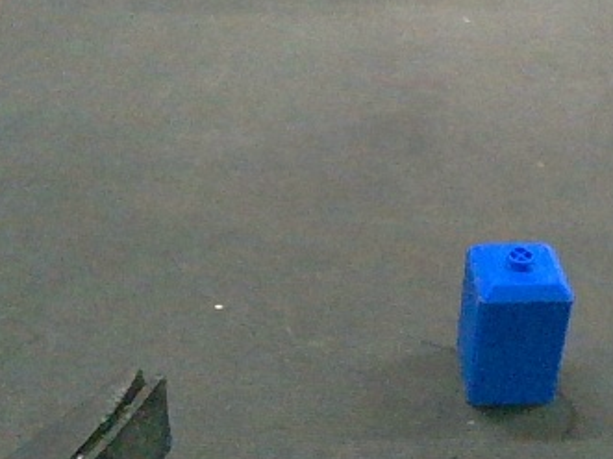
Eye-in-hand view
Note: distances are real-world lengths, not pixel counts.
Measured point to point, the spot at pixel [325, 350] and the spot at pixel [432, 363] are 5.9 cm apart.
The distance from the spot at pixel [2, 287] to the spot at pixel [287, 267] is 16.7 cm.
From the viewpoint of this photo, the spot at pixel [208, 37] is 87.7 cm away.
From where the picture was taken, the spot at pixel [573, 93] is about 73.0 cm away.
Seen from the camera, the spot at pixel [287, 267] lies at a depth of 47.9 cm.
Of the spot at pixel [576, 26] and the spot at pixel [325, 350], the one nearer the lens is the spot at pixel [325, 350].
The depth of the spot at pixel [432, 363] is 39.7 cm.
